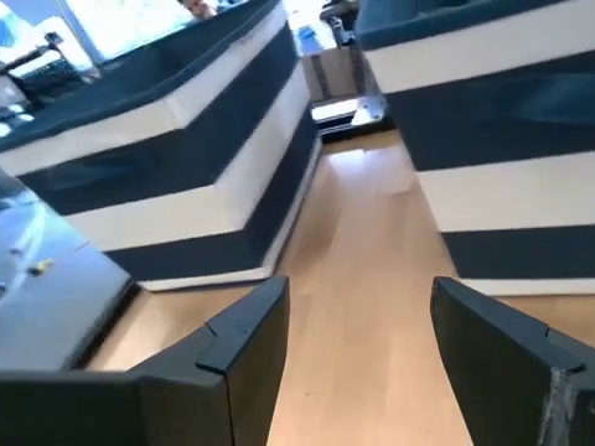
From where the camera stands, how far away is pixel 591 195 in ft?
0.854

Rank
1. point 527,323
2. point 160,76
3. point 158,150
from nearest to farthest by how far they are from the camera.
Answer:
point 527,323
point 158,150
point 160,76

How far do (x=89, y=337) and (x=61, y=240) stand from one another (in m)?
3.555

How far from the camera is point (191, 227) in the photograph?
467 millimetres

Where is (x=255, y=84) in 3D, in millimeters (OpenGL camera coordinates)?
(-50, 169, -494)

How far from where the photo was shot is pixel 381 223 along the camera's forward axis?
0.526m

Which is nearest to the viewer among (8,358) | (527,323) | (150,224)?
(527,323)

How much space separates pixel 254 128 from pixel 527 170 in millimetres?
316

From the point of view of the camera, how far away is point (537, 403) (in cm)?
5.9

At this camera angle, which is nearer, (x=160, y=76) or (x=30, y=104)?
(x=160, y=76)

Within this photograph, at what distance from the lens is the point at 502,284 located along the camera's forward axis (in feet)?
1.151

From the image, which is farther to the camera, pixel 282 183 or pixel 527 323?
pixel 282 183

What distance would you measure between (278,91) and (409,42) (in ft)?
1.170

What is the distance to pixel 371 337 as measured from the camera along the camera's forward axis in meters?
0.393

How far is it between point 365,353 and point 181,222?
0.811 ft

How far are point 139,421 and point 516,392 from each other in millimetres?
59

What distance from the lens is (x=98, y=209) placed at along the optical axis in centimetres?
47.9

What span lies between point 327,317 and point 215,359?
383mm

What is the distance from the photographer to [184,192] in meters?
0.425

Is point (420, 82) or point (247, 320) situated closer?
point (247, 320)

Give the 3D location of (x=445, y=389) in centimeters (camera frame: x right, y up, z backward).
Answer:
(12.3, -13.9, -32.6)

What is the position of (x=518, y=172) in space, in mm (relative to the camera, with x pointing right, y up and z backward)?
(149, 34, -263)

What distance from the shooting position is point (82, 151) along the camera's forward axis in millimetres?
410
